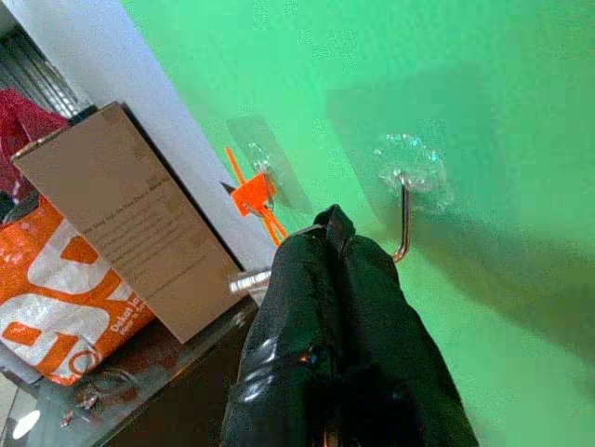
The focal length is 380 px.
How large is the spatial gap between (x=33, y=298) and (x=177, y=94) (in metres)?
0.62

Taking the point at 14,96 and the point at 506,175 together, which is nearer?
the point at 506,175

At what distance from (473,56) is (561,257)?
4.6cm

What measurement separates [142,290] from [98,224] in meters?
0.13

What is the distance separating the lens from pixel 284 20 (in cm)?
10.6

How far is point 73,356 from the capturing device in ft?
2.36

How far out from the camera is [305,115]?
0.421 ft

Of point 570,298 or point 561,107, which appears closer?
point 561,107

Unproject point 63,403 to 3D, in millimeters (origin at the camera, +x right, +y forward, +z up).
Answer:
(-451, 721, -358)

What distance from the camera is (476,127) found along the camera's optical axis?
7.6 cm

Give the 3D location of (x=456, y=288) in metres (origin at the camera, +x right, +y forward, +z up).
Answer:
(0.050, 0.115, -0.021)

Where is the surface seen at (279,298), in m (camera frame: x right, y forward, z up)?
(-0.003, 0.067, -0.014)

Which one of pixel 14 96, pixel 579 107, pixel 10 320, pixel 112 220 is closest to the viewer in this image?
pixel 579 107

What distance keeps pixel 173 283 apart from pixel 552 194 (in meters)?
0.62

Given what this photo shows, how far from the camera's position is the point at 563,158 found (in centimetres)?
6.6

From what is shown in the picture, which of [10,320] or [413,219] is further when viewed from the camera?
[10,320]

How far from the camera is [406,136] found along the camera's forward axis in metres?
0.09

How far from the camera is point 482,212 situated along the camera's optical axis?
8.8 cm

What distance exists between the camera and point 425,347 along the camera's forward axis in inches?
2.48

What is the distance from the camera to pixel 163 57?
231 mm

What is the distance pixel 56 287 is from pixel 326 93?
745 millimetres

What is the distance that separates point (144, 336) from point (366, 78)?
780 millimetres

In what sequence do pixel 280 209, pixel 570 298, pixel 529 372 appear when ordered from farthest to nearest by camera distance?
pixel 280 209 > pixel 529 372 > pixel 570 298
